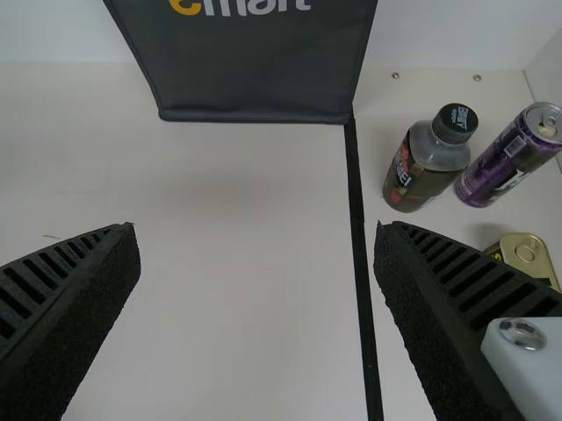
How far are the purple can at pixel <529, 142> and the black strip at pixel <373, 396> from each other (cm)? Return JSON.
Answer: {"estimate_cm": 32.6}
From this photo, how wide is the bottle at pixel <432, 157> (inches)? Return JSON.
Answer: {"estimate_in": 3.0}
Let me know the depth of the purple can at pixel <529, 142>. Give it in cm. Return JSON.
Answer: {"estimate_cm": 36.4}
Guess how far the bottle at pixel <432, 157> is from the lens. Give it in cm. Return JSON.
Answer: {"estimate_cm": 37.0}
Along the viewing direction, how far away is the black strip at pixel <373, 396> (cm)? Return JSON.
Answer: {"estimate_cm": 38.5}
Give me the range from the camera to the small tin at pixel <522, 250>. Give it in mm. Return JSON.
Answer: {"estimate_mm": 413}
